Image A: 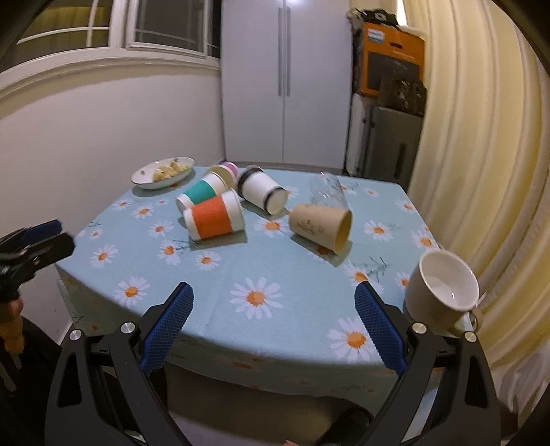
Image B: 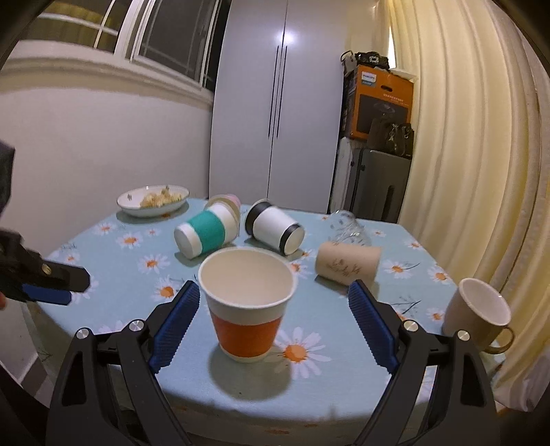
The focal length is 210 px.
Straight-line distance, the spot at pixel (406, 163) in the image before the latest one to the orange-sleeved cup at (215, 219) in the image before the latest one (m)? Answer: It comes to 1.17 meters.
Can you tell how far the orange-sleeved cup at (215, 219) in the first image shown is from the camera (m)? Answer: Roughly 0.32 meters from the viewpoint.
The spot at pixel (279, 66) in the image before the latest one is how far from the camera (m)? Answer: 1.24 meters or so.
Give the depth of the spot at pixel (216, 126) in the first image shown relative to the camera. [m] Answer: 1.53 meters, roughly.
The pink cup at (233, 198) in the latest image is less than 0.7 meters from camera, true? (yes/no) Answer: yes
